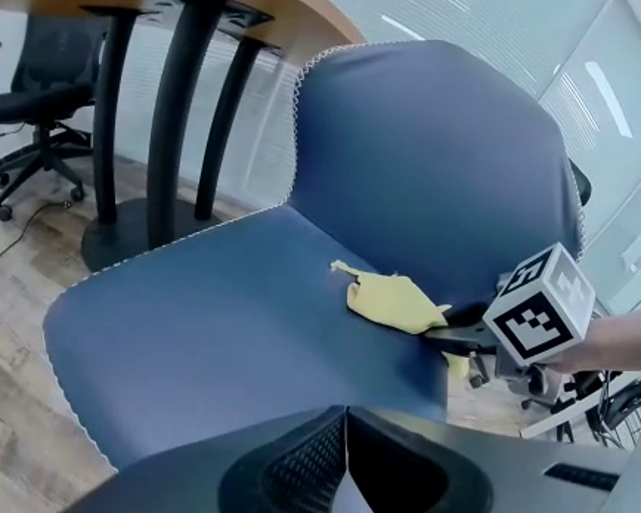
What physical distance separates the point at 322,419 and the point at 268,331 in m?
0.12

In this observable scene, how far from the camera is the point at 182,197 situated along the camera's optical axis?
100.2 centimetres

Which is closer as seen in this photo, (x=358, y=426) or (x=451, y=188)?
(x=358, y=426)

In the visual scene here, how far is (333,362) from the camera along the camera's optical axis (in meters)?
0.19

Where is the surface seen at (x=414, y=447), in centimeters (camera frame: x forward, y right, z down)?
(5.2, 3.0, 6.1)

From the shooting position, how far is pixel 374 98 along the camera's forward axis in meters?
0.28

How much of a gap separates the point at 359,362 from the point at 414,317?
0.364 feet

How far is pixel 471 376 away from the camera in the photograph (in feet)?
2.73

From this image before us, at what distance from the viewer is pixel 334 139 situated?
313mm

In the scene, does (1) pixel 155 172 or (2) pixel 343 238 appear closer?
(2) pixel 343 238

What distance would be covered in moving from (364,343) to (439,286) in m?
0.18

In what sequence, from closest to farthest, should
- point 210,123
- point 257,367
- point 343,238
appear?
point 257,367
point 343,238
point 210,123

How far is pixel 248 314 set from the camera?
0.648 ft

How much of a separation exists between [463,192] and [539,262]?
0.16 m

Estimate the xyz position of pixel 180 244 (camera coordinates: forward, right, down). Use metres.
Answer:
(0.228, -0.152, -0.017)

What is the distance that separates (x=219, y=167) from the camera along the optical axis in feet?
2.78

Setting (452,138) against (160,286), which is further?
(452,138)

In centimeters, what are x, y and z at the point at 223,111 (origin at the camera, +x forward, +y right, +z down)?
(71.8, -33.9, -51.7)

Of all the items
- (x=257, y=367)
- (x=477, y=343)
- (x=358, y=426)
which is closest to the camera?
(x=358, y=426)

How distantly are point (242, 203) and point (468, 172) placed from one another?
1.10 metres

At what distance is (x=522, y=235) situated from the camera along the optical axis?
0.24m

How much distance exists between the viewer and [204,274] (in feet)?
0.69

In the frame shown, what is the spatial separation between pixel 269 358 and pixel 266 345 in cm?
1.3
